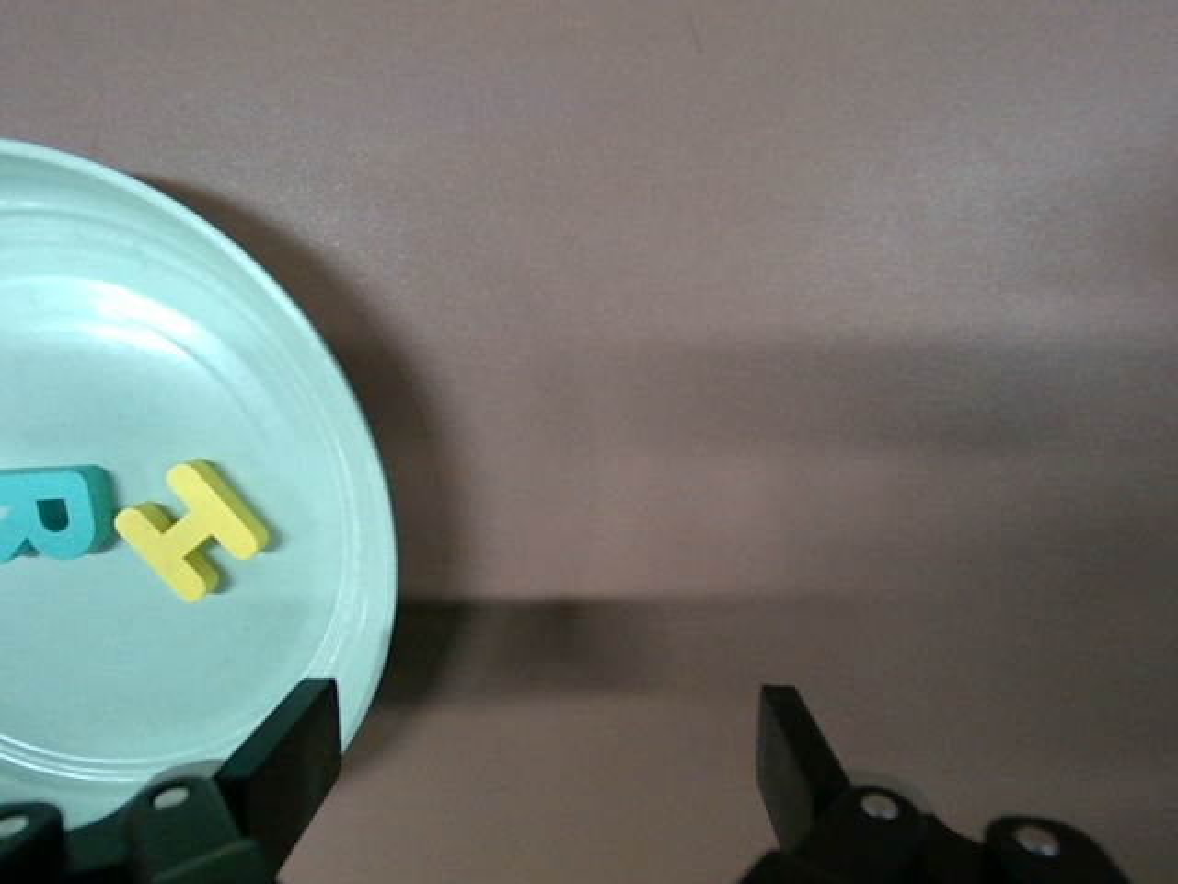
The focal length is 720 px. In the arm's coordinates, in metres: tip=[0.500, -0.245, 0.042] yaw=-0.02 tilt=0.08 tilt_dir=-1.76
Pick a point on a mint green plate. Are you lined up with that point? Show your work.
Mint green plate: at (153, 350)
Spot straight below the gripper: (562, 632)
Gap right in the picture ~ -0.110 m
Gap up in the picture ~ 0.086 m
Picture right, in the arm's axes = (cos(yaw), sin(yaw)) = (cos(-0.02), sin(-0.02)) = (1.000, -0.020)
Picture up, in the arm's axes = (-sin(yaw), cos(yaw)) = (0.020, 1.000)
Move = gap right * picture right + gap up * picture up = -0.110 * (1.000, -0.020) + 0.086 * (0.020, 1.000) = (-0.108, 0.088) m
New position = tip + move = (0.500, -0.245) + (-0.108, 0.088) = (0.392, -0.157) m
Distance to move = sqrt((-0.108)**2 + 0.088**2) = 0.139 m
Lined up (within 0.02 m)? 0.139 >= 0.02, so no
